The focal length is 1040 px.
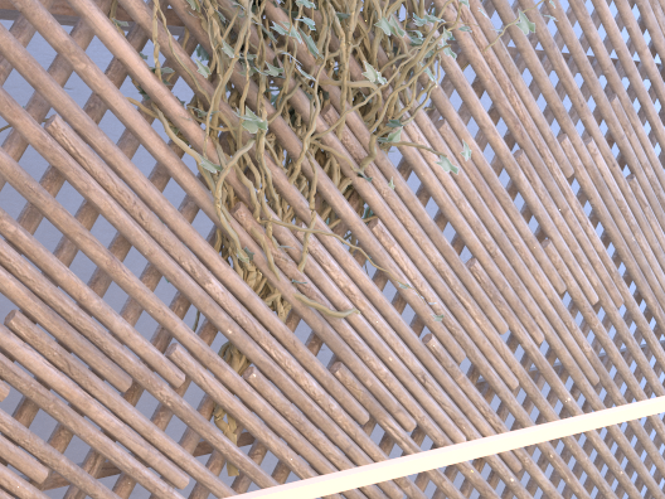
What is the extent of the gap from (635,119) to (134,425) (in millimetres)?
1832

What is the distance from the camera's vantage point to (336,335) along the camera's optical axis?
242 cm

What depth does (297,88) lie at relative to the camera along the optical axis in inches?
94.6

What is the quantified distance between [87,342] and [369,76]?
2.32 feet

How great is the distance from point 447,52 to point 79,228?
1.01 metres

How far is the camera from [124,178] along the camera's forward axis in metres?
2.13

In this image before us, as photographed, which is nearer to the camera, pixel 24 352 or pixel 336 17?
pixel 24 352

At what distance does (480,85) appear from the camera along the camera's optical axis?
9.50 ft

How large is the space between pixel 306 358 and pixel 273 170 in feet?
1.18

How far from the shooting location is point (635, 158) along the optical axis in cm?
323

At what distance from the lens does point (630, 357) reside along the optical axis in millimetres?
3303

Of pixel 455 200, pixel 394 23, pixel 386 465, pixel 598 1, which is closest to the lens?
pixel 386 465

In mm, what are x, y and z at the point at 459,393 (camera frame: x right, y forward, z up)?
(309, 2667, -327)

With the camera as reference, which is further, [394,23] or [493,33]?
[493,33]

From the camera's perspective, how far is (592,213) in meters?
3.21

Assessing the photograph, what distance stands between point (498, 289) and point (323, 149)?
0.61m

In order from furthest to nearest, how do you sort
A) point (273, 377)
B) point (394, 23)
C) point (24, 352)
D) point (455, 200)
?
point (455, 200), point (394, 23), point (273, 377), point (24, 352)

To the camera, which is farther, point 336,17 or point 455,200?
point 455,200

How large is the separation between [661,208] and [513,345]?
730mm

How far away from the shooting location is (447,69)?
274 centimetres

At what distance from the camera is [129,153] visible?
220 centimetres

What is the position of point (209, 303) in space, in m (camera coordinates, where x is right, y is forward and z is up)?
(-0.24, 2.20, -0.10)

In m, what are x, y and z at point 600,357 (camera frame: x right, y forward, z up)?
(0.81, 3.27, -0.29)
